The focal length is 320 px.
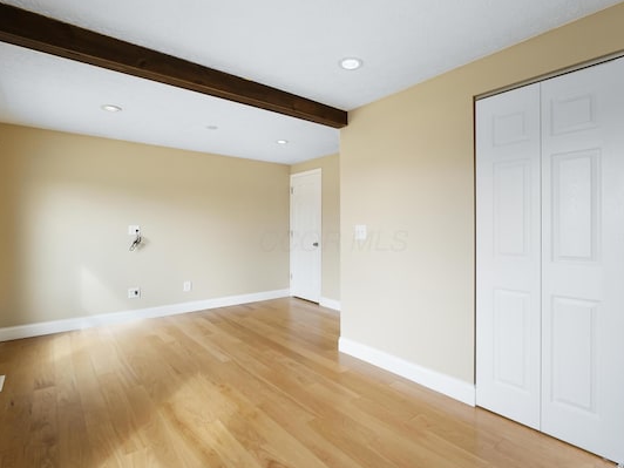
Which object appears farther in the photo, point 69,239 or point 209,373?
point 69,239

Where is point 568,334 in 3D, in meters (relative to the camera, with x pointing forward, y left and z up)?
(1.76, -1.48, -0.58)

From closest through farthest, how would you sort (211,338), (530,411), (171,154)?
(530,411) < (211,338) < (171,154)

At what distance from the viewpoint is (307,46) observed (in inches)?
82.2

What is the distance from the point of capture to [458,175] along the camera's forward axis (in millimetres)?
2279

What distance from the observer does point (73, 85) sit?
8.97 feet

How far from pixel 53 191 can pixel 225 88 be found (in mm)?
2876

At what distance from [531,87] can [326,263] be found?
3.65m

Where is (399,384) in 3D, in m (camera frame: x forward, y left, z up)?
(2.52, -0.71, -1.20)

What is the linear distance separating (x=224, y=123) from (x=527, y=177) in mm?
2956

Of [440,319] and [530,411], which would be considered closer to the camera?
[530,411]

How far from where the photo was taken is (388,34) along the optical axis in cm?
193

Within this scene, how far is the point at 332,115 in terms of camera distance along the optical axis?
3081mm

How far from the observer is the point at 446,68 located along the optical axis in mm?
2296

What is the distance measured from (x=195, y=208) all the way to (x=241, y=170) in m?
0.97

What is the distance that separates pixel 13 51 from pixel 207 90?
3.86 ft

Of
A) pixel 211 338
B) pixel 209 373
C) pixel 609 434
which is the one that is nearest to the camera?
pixel 609 434

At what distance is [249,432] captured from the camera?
1.97 m

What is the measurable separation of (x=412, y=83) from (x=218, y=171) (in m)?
3.44

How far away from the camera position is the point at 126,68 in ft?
7.02

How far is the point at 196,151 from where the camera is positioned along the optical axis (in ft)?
16.2

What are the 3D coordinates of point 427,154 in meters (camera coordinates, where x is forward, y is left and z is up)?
(2.47, -0.91, 0.62)

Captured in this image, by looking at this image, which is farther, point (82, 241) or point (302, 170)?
point (302, 170)
